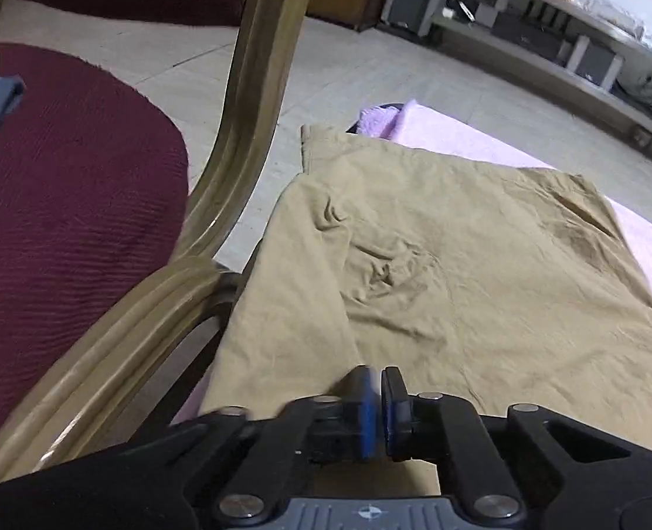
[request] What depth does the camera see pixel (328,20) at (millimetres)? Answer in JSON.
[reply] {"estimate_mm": 1844}
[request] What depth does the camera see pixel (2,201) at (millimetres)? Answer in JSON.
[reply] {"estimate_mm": 162}
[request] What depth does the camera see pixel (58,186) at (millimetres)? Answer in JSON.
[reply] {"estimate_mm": 183}
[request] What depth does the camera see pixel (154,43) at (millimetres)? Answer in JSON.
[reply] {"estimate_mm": 1421}
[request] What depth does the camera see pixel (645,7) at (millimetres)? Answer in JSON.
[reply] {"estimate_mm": 1371}
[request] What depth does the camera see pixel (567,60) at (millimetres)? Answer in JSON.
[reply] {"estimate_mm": 1587}
